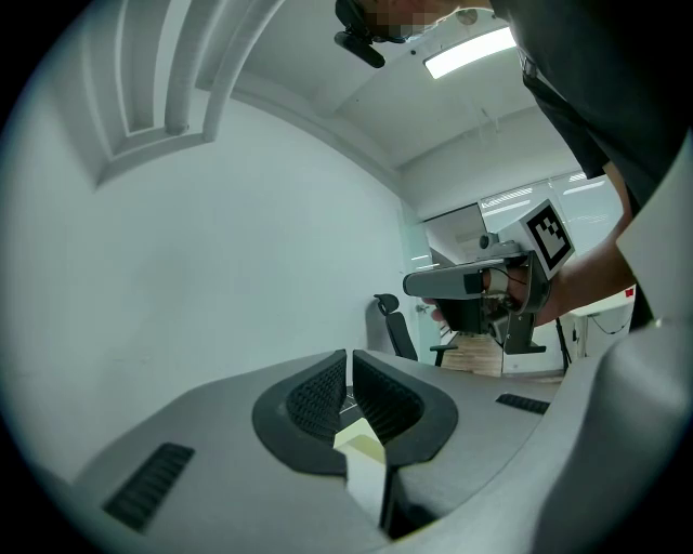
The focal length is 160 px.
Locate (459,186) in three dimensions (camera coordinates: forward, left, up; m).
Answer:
(1.988, -1.716, 1.365)

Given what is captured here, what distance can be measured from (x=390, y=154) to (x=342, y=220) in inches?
79.23

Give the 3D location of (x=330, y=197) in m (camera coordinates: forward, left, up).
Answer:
(1.202, 0.118, 0.623)

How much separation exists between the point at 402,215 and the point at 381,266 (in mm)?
959

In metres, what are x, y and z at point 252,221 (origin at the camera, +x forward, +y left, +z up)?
(0.791, 0.504, 0.302)

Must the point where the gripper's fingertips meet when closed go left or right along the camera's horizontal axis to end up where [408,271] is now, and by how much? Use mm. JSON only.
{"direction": "right", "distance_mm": 739}

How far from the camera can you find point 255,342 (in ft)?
2.345

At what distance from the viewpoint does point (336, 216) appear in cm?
121.2

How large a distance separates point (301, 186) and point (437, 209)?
7.109 feet

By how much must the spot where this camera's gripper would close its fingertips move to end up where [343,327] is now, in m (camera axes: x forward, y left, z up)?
(0.995, 0.023, -0.299)

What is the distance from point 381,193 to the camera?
176.0cm

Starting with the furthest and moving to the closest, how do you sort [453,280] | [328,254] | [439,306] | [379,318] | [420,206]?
[420,206] > [379,318] > [328,254] > [439,306] > [453,280]

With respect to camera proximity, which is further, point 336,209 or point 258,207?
point 336,209

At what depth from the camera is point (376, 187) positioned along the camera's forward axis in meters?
1.703

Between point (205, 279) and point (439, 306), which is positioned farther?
point (205, 279)

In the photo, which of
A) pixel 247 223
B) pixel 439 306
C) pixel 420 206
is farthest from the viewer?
pixel 420 206

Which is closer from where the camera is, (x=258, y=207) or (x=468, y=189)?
(x=258, y=207)

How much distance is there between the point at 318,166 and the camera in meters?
1.166

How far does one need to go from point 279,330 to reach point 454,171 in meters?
3.022

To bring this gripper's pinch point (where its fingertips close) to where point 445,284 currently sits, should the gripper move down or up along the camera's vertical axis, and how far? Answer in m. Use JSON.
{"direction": "up", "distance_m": 0.046}

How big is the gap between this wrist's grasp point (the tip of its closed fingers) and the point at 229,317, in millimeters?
789

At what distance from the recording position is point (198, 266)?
23.38 inches

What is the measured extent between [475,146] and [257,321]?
3440 mm

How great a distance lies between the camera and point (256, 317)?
2.434ft

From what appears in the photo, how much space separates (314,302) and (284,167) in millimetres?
938

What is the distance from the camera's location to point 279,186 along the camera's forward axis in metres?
0.922

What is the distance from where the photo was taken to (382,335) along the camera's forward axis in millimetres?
1378
